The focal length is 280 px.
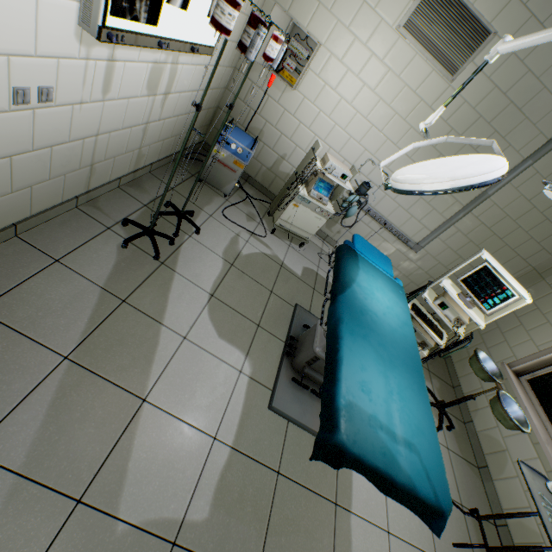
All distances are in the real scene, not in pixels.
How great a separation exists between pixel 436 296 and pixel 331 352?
6.92 ft

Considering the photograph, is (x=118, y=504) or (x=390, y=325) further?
(x=390, y=325)

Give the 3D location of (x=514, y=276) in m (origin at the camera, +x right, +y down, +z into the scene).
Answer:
(3.52, 0.01, 4.07)

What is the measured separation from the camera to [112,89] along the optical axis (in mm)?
1803

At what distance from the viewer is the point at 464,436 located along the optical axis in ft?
10.8

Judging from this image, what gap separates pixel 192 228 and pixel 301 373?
1776 millimetres

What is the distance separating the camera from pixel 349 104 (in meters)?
3.32

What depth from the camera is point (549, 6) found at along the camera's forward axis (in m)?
2.54

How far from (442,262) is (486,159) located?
120 inches

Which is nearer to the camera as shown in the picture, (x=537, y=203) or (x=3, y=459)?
(x=3, y=459)

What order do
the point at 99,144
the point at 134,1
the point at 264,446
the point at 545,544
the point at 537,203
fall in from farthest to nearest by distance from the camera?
the point at 537,203 → the point at 545,544 → the point at 99,144 → the point at 264,446 → the point at 134,1

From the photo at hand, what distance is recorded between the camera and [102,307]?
6.09 ft

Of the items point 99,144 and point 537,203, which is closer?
point 99,144

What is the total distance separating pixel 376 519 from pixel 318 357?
47.9 inches

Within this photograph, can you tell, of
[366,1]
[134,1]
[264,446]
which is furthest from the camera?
[366,1]

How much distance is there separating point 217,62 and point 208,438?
2216mm

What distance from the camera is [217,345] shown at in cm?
217

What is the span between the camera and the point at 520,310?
372 centimetres

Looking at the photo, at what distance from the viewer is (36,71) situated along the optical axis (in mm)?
1305

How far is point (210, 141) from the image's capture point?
395 centimetres

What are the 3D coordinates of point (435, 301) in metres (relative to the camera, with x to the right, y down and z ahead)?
(1.65, 0.26, 2.85)

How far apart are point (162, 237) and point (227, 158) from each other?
124 centimetres

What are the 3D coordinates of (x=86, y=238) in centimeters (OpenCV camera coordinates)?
(-144, -29, 210)
